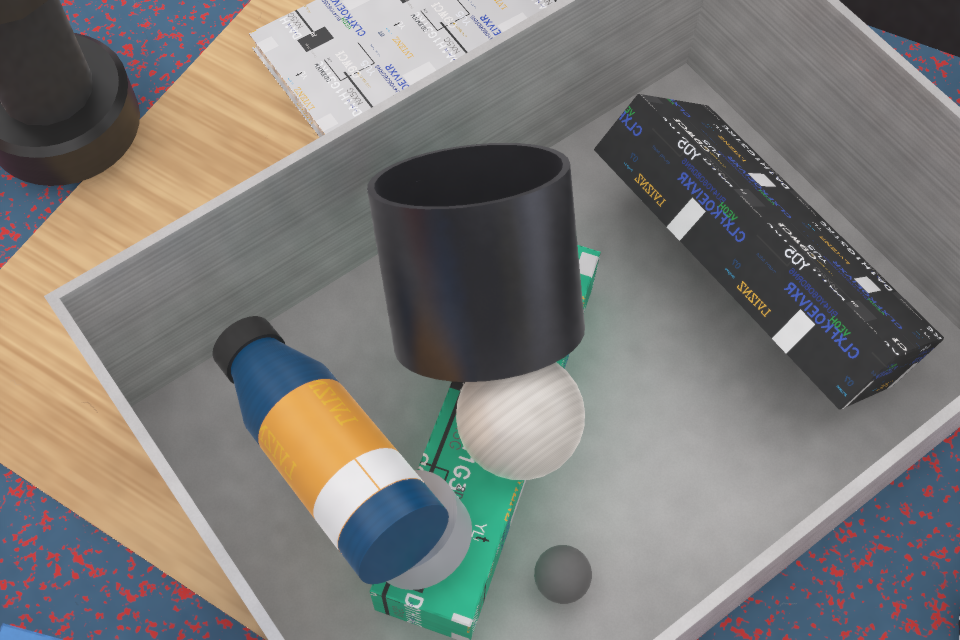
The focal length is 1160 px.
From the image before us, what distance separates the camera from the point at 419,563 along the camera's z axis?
480mm

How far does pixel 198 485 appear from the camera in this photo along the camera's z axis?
22.20 inches

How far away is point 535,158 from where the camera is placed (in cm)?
51.7

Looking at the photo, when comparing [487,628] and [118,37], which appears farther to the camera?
[118,37]

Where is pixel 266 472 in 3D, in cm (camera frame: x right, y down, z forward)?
(-10.4, 7.5, 56.7)

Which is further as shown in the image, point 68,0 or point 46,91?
point 68,0

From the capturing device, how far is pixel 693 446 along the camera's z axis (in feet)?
1.895

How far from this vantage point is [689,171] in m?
0.560

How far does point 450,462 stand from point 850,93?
0.271 meters

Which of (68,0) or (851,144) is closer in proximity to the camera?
(851,144)

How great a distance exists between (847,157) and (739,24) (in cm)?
9.2

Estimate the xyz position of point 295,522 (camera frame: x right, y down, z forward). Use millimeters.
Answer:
(-88, 97, 556)

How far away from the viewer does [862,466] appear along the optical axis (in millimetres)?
575

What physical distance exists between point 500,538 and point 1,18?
326 mm

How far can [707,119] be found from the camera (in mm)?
615

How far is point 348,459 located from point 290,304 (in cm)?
16.3

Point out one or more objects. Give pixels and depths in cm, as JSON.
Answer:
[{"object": "bottle", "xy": [330, 453], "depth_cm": 46.5}, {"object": "box", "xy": [768, 248], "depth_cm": 54.0}]

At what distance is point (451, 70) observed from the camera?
53.4cm
